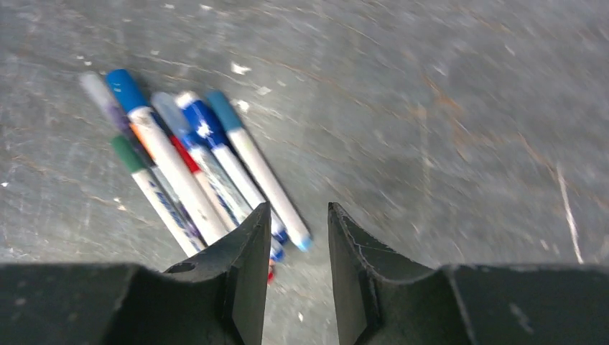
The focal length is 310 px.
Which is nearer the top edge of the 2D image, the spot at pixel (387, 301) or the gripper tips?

The gripper tips are closer to the top edge than the spot at pixel (387, 301).

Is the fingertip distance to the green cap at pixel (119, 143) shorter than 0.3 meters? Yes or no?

Yes

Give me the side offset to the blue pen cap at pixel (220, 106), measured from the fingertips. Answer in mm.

53 millimeters to the left.

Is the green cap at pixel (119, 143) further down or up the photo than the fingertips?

The green cap at pixel (119, 143) is further up in the photo.

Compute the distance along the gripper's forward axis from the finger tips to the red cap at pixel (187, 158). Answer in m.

The red cap at pixel (187, 158) is 0.059 meters ahead.

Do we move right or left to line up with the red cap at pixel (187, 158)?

That's left.

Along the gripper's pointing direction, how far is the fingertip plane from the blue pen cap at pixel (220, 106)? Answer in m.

0.083 meters forward.

